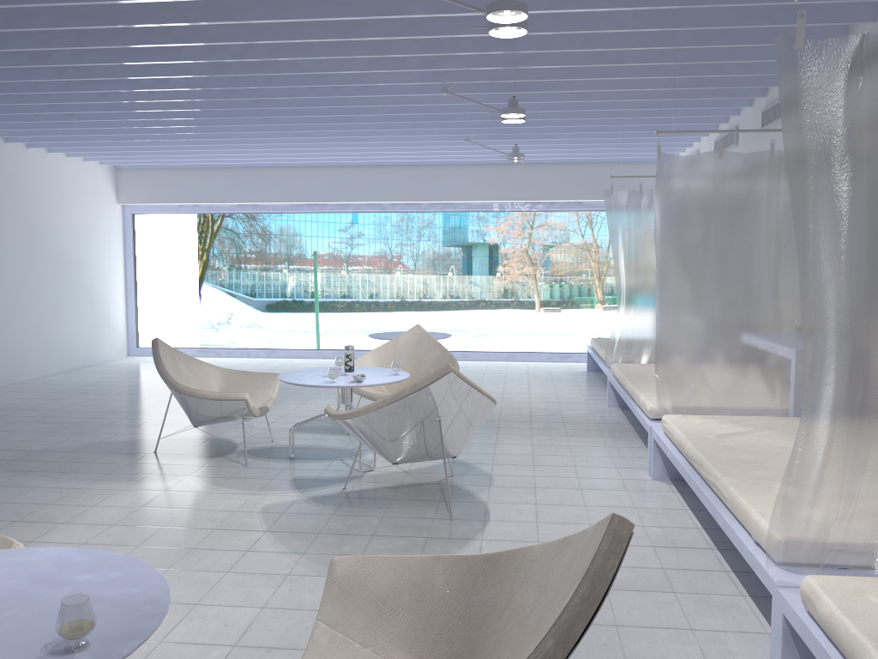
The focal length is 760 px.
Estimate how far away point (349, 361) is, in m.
4.777
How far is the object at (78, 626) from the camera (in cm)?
139.3
